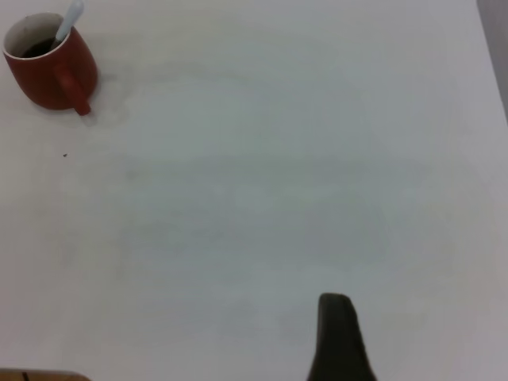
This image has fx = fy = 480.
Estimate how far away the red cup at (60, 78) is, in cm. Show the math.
Physical size ~ 12.5 cm
Endpoints: (26, 17), (80, 114)
Size in the image = sqrt((80 - 26)**2 + (114 - 17)**2) = 111 px
Distance = focal length * physical size / size in the image = 480 * 12.5 / 111 = 54.1 cm
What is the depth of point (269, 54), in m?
0.645
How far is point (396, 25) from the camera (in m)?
0.662
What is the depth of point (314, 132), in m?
0.581
